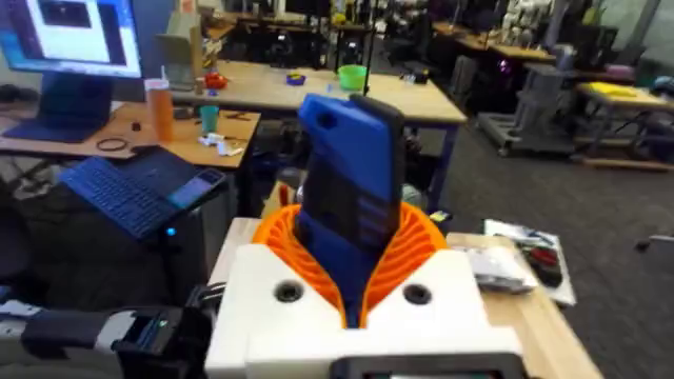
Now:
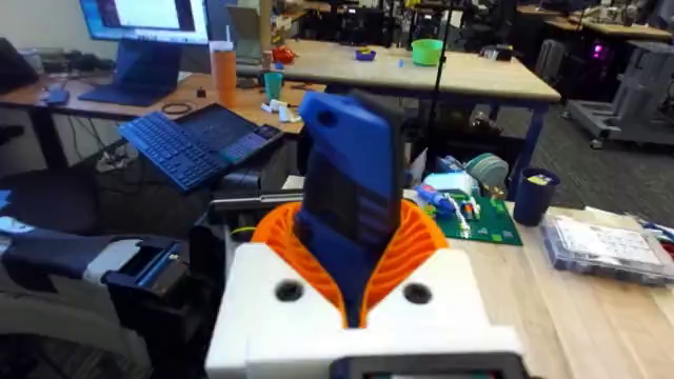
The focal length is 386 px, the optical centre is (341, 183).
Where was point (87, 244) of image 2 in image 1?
[91, 319]
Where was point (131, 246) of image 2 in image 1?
[127, 318]
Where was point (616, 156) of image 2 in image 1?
[518, 163]
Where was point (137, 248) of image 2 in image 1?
[133, 319]
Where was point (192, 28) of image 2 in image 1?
[123, 63]
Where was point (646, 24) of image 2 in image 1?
[538, 48]
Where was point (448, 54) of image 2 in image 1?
[371, 79]
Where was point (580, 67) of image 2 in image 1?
[488, 82]
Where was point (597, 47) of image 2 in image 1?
[502, 63]
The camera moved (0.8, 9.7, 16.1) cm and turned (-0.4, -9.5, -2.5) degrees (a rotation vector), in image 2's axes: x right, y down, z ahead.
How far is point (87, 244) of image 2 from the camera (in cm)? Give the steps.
Same point in image 1: (91, 319)
Lens distortion: small
Without the rotation = (91, 319) rotated by (0.4, 9.5, 2.5) degrees = (169, 296)
Parallax in x = 169 - 87 = 82 px
Pixels from centre = 169 - 341 = -172 px
Depth = (focal length * move right - pixels from centre * move ahead) / parallax = (386 * 0.8 - (-172) * 16.1) / 82 = (308.8 - (-2769.2)) / 82 = 3078 / 82 = 37.5 cm
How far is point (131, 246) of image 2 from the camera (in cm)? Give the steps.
Same point in image 1: (127, 318)
Lens distortion: small
Without the rotation = (127, 318) rotated by (0.4, 9.5, 2.5) degrees = (200, 298)
Parallax in x = 200 - 131 = 69 px
Pixels from centre = 200 - 341 = -141 px
Depth = (focal length * move right - pixels from centre * move ahead) / parallax = (386 * 0.8 - (-141) * 16.1) / 69 = (308.8 - (-2270.1)) / 69 = 2578.9 / 69 = 37.4 cm
